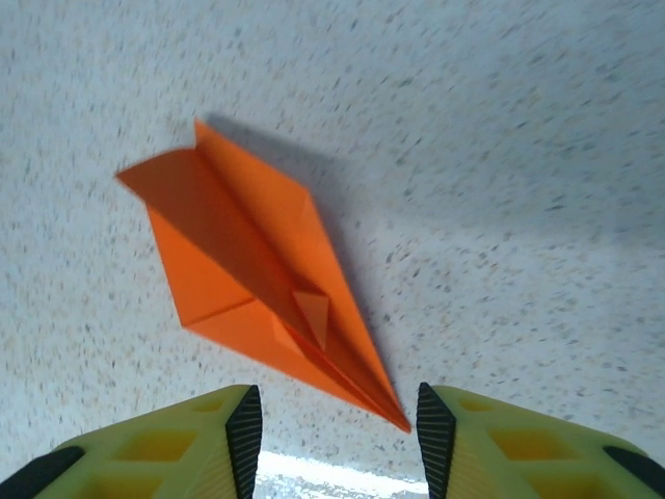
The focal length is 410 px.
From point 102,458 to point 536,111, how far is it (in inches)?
8.95

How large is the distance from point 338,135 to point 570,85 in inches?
4.81

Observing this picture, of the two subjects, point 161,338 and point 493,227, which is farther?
point 161,338

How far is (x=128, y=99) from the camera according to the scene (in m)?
0.260

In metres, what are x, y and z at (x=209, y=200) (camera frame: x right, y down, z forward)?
(-0.065, -0.028, 0.213)

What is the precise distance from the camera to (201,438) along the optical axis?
2.62 inches

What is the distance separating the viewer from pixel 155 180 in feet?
0.648

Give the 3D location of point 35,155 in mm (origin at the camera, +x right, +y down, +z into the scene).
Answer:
(-203, -67, 274)

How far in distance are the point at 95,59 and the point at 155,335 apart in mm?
187

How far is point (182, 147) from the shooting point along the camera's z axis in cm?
25.0

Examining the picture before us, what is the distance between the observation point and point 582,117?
20.3cm

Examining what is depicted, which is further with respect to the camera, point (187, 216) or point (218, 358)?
point (218, 358)

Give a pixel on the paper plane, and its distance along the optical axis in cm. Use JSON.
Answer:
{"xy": [250, 274], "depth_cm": 20.0}

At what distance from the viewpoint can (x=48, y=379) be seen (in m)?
0.261

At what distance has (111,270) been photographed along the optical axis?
256mm

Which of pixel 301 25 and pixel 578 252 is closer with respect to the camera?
pixel 578 252

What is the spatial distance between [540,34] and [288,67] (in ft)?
0.451

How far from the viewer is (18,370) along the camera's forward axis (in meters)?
0.267
